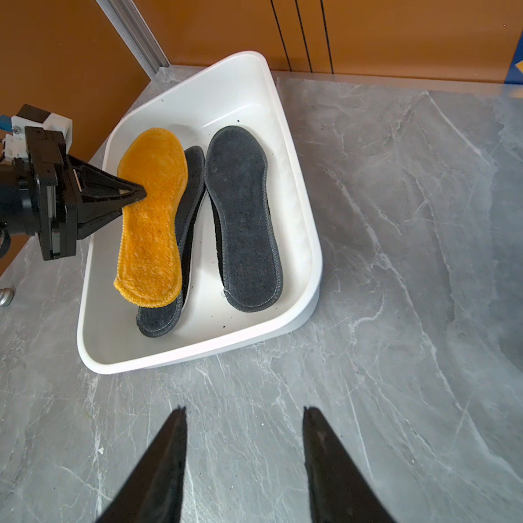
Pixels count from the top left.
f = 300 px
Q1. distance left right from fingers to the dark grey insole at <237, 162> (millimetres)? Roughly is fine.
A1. left by 12 millimetres

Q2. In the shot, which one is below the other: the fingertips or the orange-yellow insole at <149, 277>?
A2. the fingertips

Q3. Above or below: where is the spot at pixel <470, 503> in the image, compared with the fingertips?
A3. below

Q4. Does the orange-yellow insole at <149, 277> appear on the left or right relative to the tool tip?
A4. left

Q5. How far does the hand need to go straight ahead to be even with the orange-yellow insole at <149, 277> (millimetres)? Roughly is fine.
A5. 177 millimetres

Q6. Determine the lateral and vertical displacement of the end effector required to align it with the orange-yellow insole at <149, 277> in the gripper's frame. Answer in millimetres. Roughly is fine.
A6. left by 91 millimetres, down by 53 millimetres

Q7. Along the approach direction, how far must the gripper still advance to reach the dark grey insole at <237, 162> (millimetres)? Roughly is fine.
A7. 325 millimetres

